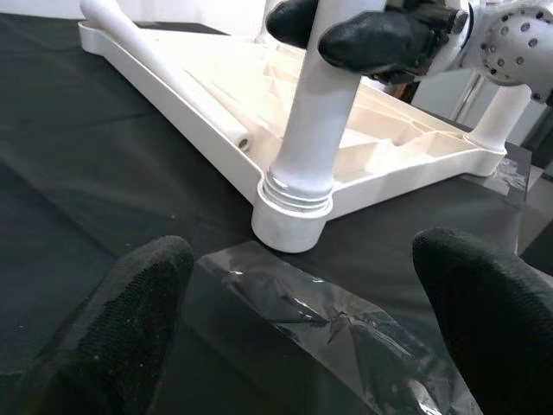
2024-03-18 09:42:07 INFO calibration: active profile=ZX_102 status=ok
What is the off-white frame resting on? The frame is on a surface covered with black material.
distance camera the point seen at (x=174, y=73)
In cm, please. 40.6 cm
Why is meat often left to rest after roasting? Resting helps the meat hold on to its juices when it is cut.
Tell me: the surface at (x=288, y=354) or the surface at (x=114, y=393), which is nearer the camera? the surface at (x=114, y=393)
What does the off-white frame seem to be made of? Molded plastic
If I drew a straight line from the point seen at (x=174, y=73) to the surface at (x=156, y=139), how long would it be? In cm, please. 10.0 cm
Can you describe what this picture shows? A robot hand with black fingertips holds a white tube fitted into the corner of an off-white plastic frame on a black-covered surface, with two dark gripper fingers in the foreground.
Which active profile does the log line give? The active profile is ZX_102.
